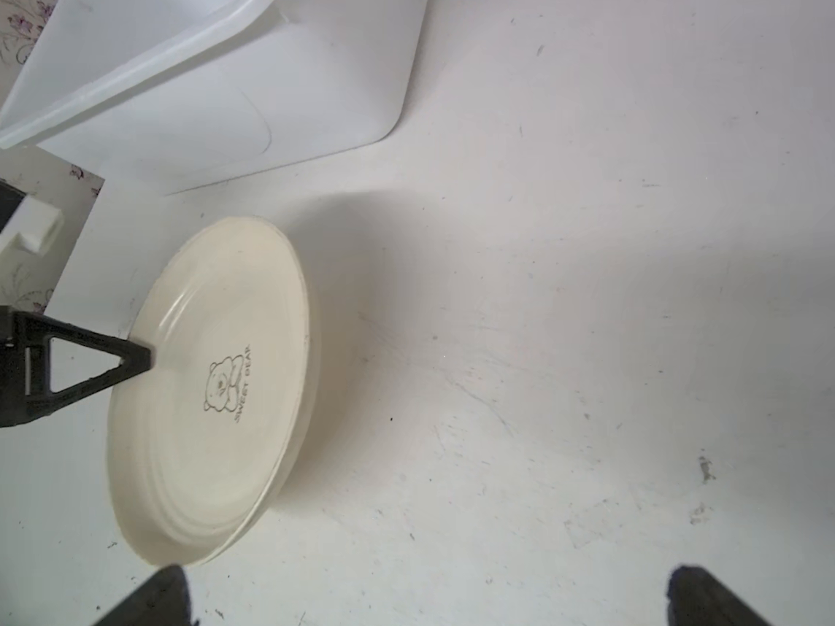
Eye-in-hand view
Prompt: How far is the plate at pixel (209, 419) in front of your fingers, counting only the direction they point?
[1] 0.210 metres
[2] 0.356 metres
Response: [1] 0.210 metres

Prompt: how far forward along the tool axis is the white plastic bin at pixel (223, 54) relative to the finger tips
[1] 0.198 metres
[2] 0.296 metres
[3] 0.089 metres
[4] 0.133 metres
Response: [2] 0.296 metres

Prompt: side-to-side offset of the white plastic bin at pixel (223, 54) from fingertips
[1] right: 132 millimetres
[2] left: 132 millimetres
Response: [2] left: 132 millimetres

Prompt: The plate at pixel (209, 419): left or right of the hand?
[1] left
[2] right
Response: [1] left

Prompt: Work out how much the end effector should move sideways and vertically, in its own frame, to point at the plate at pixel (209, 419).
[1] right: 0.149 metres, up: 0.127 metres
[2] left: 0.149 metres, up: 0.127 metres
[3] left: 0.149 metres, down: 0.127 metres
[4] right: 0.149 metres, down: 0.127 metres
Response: [3] left: 0.149 metres, down: 0.127 metres

